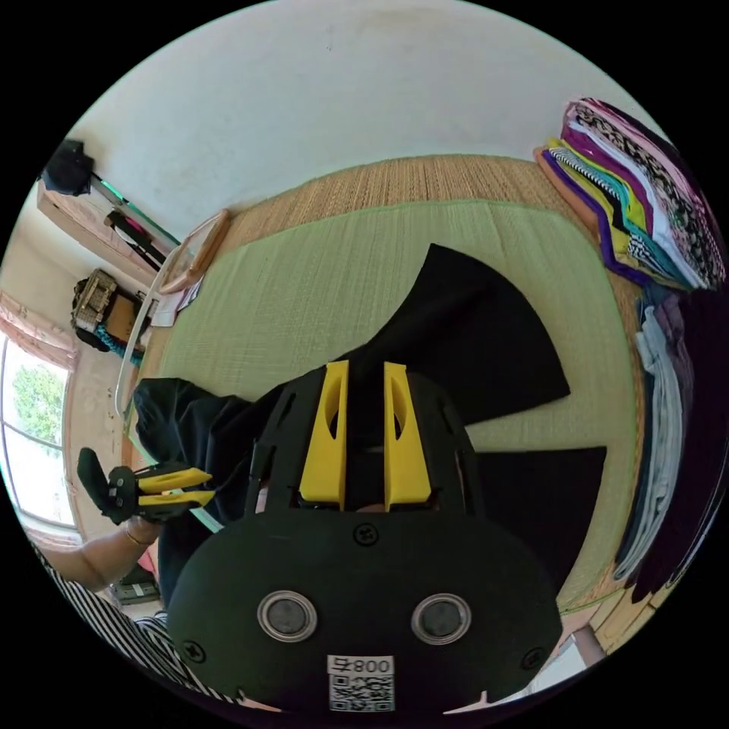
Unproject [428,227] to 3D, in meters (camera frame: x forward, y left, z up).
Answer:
(0.339, -0.116, 0.276)

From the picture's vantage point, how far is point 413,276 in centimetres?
32.1

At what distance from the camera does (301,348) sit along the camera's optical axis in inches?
13.78

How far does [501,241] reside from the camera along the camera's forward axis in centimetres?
28.5

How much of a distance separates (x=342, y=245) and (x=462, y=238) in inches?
9.28

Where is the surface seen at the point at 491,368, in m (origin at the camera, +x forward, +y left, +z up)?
(0.247, -0.161, 0.005)

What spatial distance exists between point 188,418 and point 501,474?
565 millimetres

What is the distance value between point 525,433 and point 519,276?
234 mm

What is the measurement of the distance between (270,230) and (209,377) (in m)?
0.447

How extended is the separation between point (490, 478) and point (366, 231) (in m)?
0.473

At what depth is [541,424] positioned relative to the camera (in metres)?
0.208

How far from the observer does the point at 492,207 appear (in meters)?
0.308

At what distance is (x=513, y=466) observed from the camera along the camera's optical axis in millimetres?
202

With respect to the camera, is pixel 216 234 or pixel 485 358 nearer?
pixel 485 358

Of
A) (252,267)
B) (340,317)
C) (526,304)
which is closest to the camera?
(526,304)

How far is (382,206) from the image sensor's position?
394 millimetres

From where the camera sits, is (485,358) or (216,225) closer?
(485,358)

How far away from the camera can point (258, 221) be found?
1.835 ft

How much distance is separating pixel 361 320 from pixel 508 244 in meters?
0.293

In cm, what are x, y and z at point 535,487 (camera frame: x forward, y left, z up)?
(18.3, -20.1, -13.6)

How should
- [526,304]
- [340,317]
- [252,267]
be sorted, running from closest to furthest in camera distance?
1. [526,304]
2. [340,317]
3. [252,267]

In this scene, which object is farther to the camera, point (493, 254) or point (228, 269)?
point (228, 269)

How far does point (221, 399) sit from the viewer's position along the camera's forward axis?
35.3cm
